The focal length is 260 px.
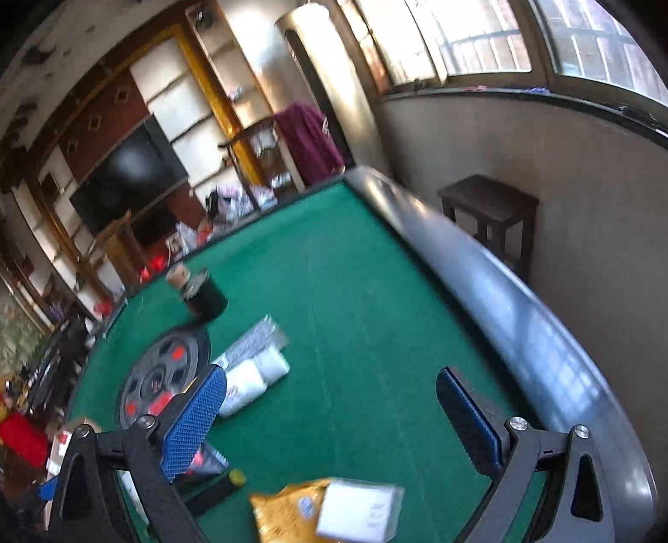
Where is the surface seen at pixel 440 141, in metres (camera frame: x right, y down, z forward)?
(0.555, -0.691, 1.180)

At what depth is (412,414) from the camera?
0.167 metres

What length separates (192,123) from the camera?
1.677 metres

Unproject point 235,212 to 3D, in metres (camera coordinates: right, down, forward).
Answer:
(-0.691, -0.423, 1.737)

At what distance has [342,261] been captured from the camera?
35.4 cm

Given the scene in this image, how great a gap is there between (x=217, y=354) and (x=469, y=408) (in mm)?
305

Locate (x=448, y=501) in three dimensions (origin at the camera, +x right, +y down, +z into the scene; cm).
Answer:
(7.3, 14.2, 10.6)

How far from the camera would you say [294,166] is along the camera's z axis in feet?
3.799

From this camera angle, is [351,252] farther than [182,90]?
No

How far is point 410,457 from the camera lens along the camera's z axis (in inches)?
5.58

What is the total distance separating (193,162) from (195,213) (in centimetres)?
45.1

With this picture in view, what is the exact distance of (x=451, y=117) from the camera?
0.991 meters

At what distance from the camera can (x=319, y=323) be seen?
27.9cm

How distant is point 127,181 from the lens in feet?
5.363

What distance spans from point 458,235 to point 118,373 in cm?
62.7

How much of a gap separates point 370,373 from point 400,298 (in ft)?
0.287

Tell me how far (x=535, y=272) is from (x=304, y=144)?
44.72 inches

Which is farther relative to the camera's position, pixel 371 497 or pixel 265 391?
pixel 265 391

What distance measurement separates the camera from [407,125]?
140.2cm

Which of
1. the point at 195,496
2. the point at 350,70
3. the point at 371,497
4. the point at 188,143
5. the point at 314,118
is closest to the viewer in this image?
the point at 371,497

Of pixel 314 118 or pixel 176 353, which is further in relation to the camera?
pixel 314 118

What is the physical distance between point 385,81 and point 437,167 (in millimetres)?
795

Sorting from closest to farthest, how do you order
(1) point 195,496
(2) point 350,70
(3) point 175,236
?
1. (1) point 195,496
2. (2) point 350,70
3. (3) point 175,236
